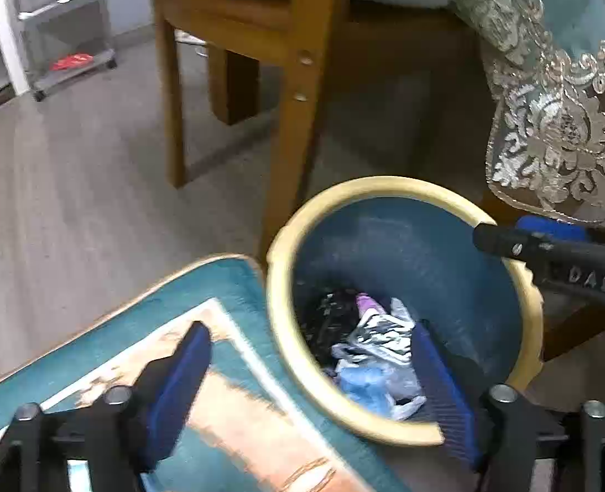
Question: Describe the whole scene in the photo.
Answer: A round bin with a yellowish rim and a dark blue inside holds some crumpled wrappers and plastic. It stands on a grey floor beside a teal and beige rug, with wooden furniture behind it and a lacy, embroidered fabric hanging at the upper right. Dark gripper parts show along the bottom and right edges.

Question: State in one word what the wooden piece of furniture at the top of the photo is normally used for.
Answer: Sitting

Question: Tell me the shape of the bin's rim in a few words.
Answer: Round, like a ring

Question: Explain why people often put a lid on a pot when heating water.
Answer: A lid traps heat and steam, so the water boils faster and uses less energy.

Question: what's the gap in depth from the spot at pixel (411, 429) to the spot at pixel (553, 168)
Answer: 52 mm

